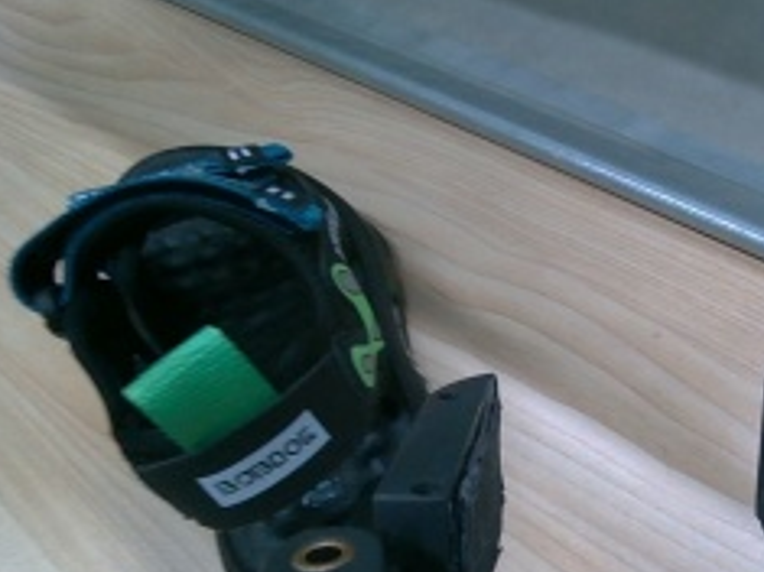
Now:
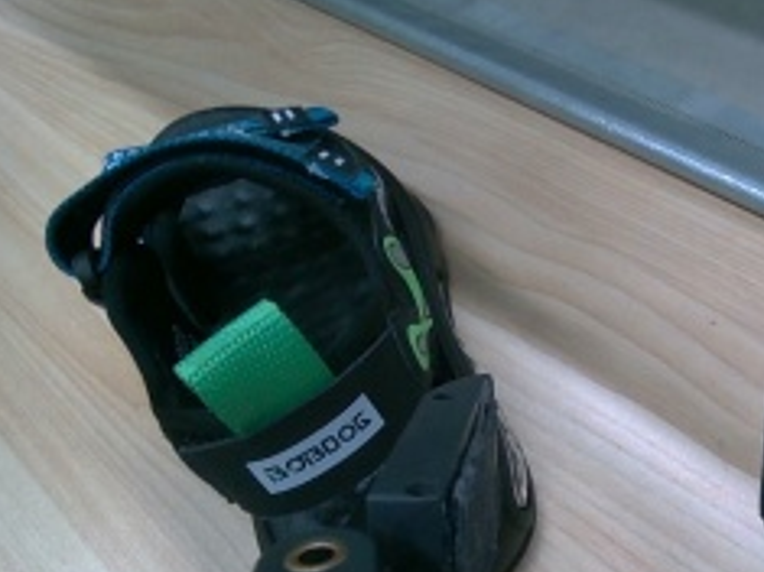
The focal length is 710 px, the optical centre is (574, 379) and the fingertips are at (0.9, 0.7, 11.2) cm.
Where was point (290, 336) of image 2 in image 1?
[234, 358]
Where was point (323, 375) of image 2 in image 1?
[267, 393]
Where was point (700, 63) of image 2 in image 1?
[643, 90]
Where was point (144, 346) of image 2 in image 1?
[105, 375]
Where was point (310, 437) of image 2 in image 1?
[257, 452]
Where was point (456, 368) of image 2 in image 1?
[406, 386]
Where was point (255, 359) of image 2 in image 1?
[201, 381]
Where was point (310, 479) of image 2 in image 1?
[260, 492]
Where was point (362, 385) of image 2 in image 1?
[306, 402]
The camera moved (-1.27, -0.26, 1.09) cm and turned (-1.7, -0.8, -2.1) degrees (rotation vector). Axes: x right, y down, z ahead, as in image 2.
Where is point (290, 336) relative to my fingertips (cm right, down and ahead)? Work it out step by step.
Same point in image 1: (234, 358)
Lens distortion: small
With the camera's turn undone = (234, 358) rotated by (1.7, 0.8, 2.1) degrees = (247, 325)
Shift in x = 247 − 290 = -43 px
Pixels from centre = 247 − 574 = -327 px
Depth = (focal length × move right − pixels from centre × move ahead) ÷ shift = (710 × (-1.27) − (-327) × 1.09) ÷ (-43) = (-901.7 − (-356.43)) ÷ (-43) = -545.27 ÷ (-43) = 12.7 cm
Right of the camera = (x − centre x) × depth ÷ focal length = (290 − 574) × 12.7 ÷ 710 = -5.1 cm
Down from the camera = (y − centre y) × depth ÷ focal length = (336 − 379) × 12.7 ÷ 710 = -0.8 cm
From the fingertips = (right, down, depth) − fingertips = (-5.1, -0.8, 12.7) − (0.9, 0.7, 11.2) = (-6.0, -1.5, 1.5) cm
Would the fingertips close on that exact spot? no
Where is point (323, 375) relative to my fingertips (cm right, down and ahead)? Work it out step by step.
Same point in image 1: (267, 393)
Lens distortion: small
With the camera's turn undone = (267, 393) rotated by (1.7, 0.8, 2.1) degrees = (279, 361)
Shift in x = 279 − 323 = -44 px
Pixels from centre = 279 − 574 = -295 px
Depth = (focal length × move right − pixels from centre × move ahead) ÷ shift = (710 × (-1.27) − (-295) × 1.09) ÷ (-44) = (-901.7 − (-321.55)) ÷ (-44) = -580.15 ÷ (-44) = 13.2 cm
Right of the camera = (x − centre x) × depth ÷ focal length = (323 − 574) × 13.2 ÷ 710 = -4.7 cm
Down from the camera = (y − centre y) × depth ÷ focal length = (375 − 379) × 13.2 ÷ 710 = -0.1 cm
From the fingertips = (right, down, depth) − fingertips = (-4.7, -0.1, 13.2) − (0.9, 0.7, 11.2) = (-5.6, -0.8, 2.0) cm
Would the fingertips close on that exact spot? no
